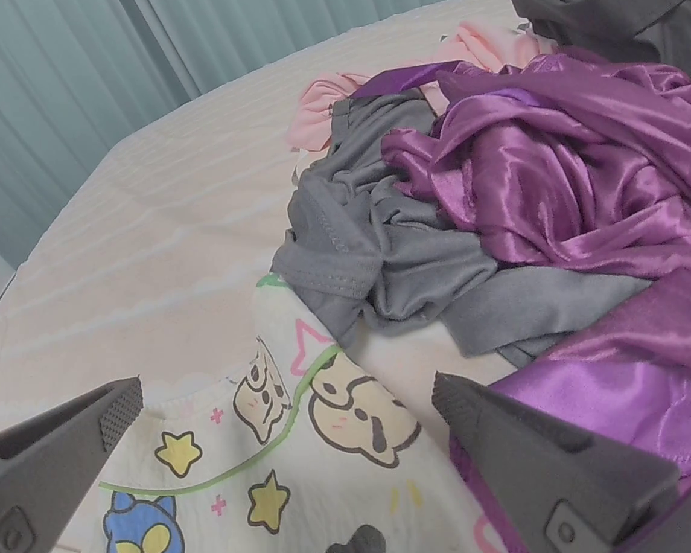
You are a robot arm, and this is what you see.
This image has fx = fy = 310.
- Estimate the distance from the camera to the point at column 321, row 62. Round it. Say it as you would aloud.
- Fifty-five centimetres
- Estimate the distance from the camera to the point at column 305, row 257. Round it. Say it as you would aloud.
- Twelve centimetres
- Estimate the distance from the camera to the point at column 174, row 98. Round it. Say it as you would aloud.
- One hundred one centimetres
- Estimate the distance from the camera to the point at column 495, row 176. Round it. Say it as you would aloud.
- Eleven centimetres
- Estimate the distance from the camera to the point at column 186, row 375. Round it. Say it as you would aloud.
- Sixteen centimetres
